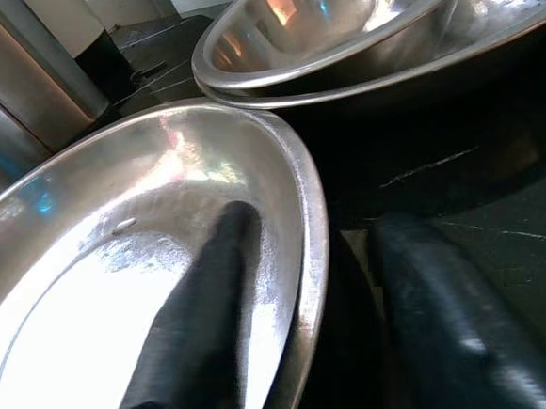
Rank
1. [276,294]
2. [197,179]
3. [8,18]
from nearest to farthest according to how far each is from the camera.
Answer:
[276,294] → [197,179] → [8,18]

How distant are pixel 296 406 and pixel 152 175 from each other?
149 mm

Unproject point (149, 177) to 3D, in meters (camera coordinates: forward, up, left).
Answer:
(0.189, 0.014, 0.063)

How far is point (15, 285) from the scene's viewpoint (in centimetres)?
18.4

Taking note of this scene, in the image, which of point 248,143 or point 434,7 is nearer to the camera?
point 434,7

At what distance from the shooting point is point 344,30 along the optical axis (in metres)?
0.195

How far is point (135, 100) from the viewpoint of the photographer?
30.2 centimetres

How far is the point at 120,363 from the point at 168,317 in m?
0.080

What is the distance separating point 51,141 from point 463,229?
261 millimetres

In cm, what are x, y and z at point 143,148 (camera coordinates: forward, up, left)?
(18.5, 2.8, 6.4)

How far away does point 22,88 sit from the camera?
236 millimetres

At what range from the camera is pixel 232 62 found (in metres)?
0.183

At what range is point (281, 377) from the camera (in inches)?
2.58

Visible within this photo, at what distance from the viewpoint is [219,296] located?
0.071 m

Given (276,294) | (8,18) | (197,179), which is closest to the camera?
(276,294)

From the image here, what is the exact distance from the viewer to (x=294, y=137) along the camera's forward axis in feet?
0.379

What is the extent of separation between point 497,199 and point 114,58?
386 mm

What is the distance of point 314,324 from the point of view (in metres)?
0.070

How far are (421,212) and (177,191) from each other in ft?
0.360

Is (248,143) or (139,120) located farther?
(139,120)

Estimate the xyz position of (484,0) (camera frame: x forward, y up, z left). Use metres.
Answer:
(0.154, 0.082, -0.085)

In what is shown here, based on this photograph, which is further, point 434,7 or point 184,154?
point 184,154

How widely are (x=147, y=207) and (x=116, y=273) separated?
0.035m
